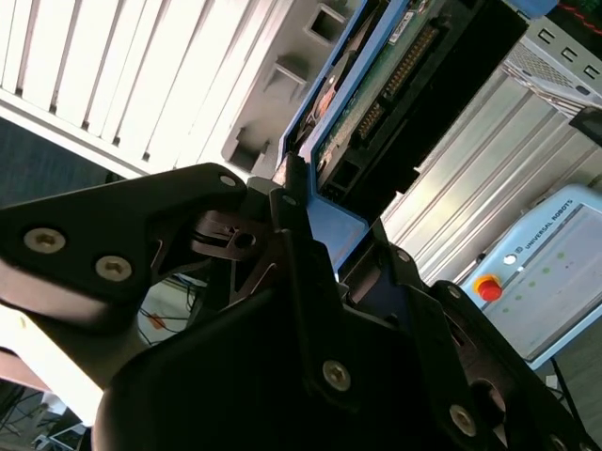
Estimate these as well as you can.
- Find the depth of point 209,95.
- about 17.2 in
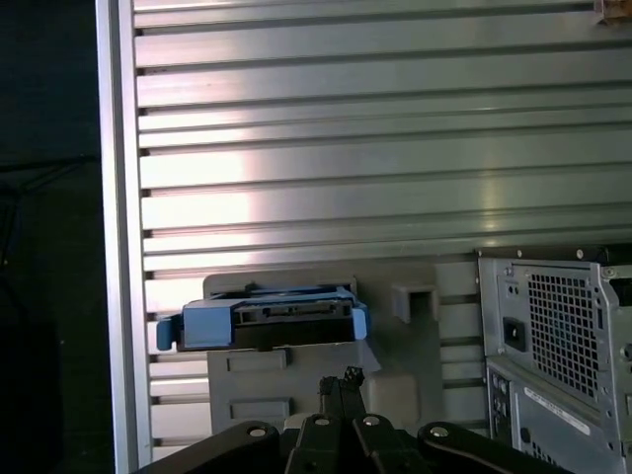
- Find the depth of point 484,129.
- about 14.7 in
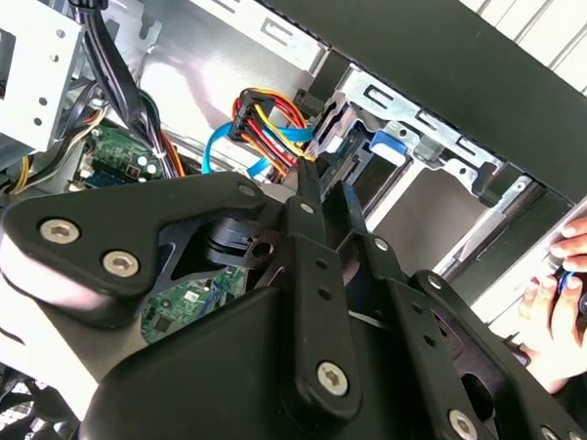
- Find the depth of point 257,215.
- about 4.3 in
